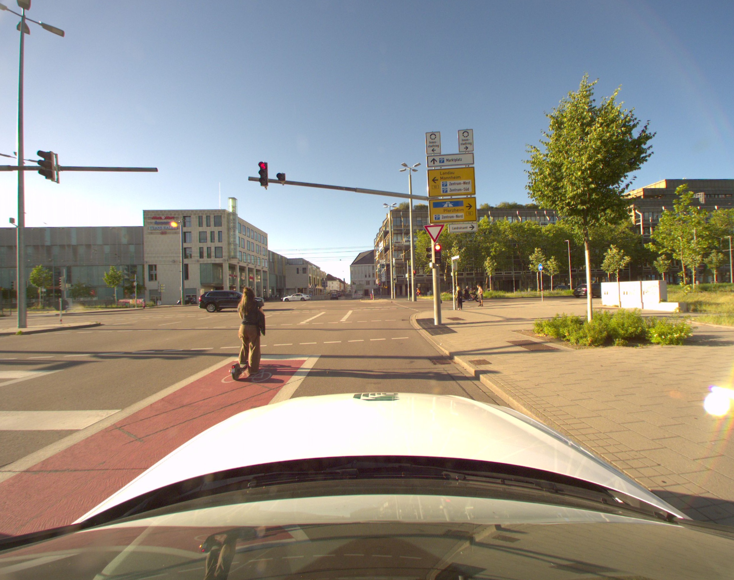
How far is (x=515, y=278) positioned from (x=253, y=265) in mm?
69322

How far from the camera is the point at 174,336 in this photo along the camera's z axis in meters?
9.53

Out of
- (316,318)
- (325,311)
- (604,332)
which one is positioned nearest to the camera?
(604,332)

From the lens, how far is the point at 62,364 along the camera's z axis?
5.98m

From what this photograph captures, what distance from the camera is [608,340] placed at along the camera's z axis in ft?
21.3

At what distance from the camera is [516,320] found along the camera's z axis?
11.1 meters

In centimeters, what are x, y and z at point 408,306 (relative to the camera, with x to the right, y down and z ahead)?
(303, 149, 2306)

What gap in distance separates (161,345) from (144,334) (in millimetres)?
3219

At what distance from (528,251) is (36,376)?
64304 mm

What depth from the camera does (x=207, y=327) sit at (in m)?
11.9

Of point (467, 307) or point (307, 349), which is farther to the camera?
point (467, 307)

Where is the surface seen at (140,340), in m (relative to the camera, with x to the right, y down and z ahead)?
(-7.50, 1.66, 8.88)

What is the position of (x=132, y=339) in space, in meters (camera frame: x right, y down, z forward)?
(-7.91, 1.68, 9.05)

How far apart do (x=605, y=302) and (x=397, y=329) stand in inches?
556

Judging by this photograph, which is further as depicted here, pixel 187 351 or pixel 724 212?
pixel 724 212

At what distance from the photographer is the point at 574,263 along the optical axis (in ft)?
196

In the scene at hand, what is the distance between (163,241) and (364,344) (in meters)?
71.0

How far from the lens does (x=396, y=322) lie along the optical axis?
12498mm

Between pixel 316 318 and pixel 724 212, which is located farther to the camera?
pixel 724 212

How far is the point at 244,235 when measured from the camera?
7174 centimetres

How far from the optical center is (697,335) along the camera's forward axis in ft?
21.0

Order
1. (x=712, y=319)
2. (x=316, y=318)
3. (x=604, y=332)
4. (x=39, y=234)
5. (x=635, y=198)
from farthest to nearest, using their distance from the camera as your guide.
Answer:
(x=39, y=234) > (x=316, y=318) > (x=712, y=319) > (x=635, y=198) > (x=604, y=332)

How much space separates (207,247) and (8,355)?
203 ft
